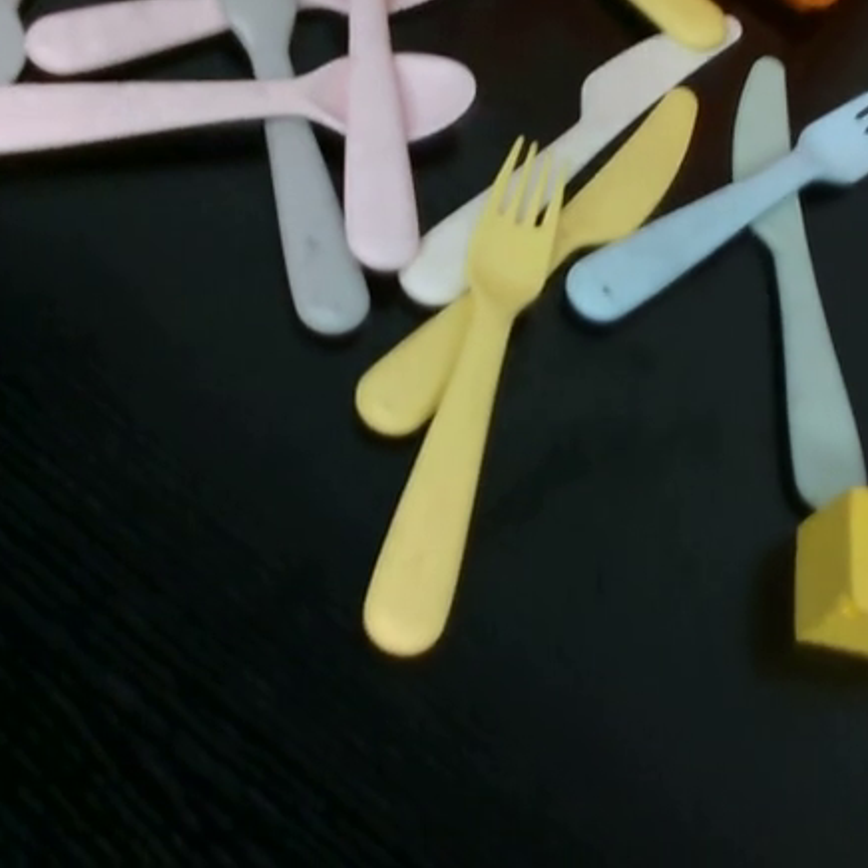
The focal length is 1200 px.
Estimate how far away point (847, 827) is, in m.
0.320
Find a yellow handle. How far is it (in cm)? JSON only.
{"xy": [423, 554], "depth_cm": 31.9}
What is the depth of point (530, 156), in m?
0.371
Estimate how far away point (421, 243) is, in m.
0.364
